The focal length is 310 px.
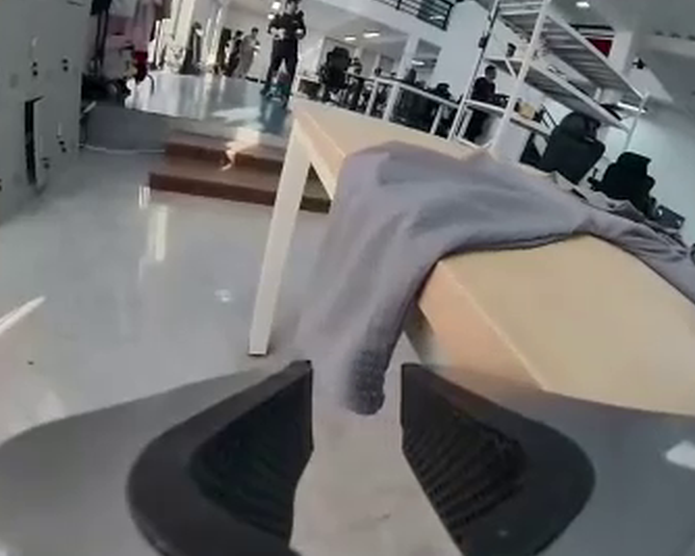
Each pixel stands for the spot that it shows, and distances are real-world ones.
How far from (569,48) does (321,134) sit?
127.00 inches

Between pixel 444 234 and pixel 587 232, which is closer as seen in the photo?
pixel 444 234

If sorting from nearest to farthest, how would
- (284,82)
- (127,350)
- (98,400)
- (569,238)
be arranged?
(569,238) → (98,400) → (127,350) → (284,82)

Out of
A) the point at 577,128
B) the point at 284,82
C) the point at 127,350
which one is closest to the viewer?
the point at 127,350

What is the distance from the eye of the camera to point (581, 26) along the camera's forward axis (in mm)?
4667

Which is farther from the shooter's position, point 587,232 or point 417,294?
point 587,232

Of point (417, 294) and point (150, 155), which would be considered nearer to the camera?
point (417, 294)

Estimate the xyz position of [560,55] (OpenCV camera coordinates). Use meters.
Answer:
(2.164, -2.120, 2.245)

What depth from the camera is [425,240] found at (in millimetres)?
150

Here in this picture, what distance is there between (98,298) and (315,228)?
1.25m

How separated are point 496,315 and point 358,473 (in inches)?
33.88

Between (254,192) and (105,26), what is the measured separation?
1813 mm

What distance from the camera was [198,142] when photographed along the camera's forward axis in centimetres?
191.1

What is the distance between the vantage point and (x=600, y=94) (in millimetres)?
2756

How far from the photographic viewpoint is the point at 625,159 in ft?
6.81

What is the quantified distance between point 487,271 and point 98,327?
3.731 feet

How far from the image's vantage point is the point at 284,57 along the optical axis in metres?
4.12

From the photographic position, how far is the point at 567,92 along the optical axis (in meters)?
2.08

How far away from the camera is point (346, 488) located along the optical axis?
77.0cm

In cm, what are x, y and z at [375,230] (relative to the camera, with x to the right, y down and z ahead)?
(1.5, -2.6, 16.8)

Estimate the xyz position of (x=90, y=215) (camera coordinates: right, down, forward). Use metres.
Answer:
(-1.253, -0.250, 1.264)

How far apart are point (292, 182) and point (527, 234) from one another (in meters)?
0.64

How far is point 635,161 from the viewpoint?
200.8 cm
